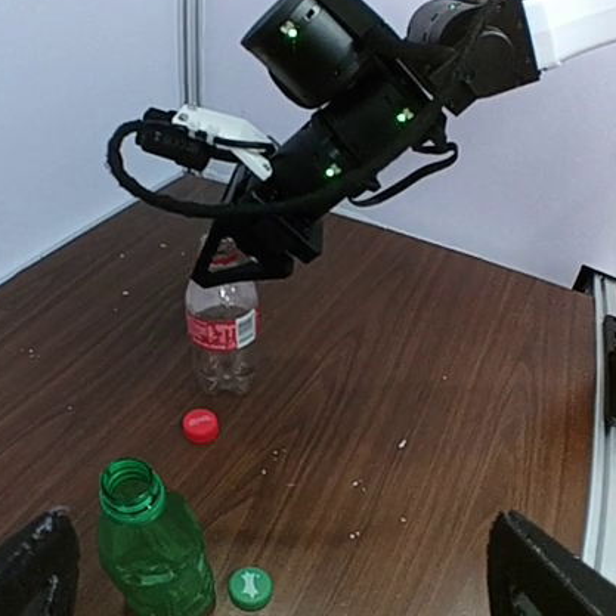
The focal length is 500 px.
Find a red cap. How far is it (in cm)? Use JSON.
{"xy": [200, 424], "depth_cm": 41.1}
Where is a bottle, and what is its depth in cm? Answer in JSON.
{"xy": [151, 542], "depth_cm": 21.1}
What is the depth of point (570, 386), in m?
0.47
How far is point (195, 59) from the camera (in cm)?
80.4
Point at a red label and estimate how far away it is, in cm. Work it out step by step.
Pixel: (220, 336)
Endpoints: (189, 333), (255, 329)
Apparent span = √((255 - 189)² + (333 - 329)²) = 66 px
Actual span ≈ 5.5 cm
Depth = focal length · actual span / apparent span = 500 · 5.5 / 66 = 41.7 cm
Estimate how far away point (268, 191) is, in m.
0.32
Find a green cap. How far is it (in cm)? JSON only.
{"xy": [250, 587], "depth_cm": 29.6}
